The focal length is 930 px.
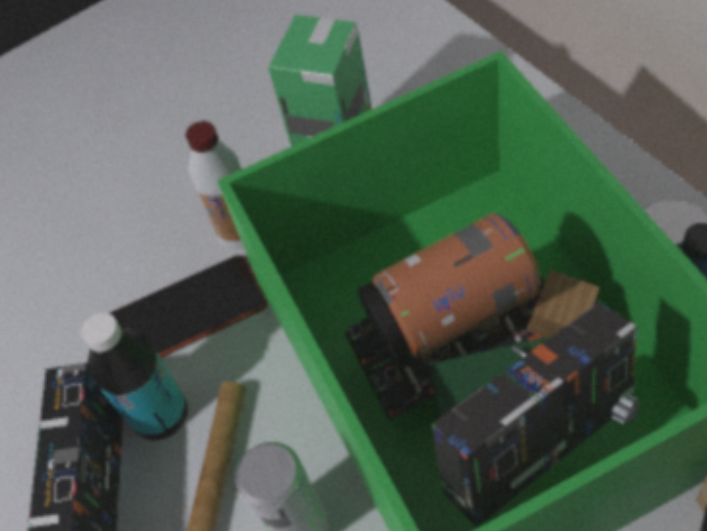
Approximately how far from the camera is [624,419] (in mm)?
744

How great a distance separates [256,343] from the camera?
94.7 centimetres

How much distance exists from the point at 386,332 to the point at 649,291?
239 mm

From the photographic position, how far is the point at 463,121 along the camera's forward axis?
934mm

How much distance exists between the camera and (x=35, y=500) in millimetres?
775

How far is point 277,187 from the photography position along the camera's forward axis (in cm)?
88.1

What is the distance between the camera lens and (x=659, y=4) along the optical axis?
3.429ft

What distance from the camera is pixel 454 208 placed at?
1.005 m

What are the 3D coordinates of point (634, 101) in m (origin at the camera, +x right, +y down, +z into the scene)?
(0.360, -0.211, 1.189)

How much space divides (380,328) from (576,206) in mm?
245

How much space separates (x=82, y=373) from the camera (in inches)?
33.02

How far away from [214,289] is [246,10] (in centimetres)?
44.4

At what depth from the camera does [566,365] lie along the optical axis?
685 mm

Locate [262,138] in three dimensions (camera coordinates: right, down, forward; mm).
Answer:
(-108, -151, 1104)

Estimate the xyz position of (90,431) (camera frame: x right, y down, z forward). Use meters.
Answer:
(-0.233, 0.146, 0.827)
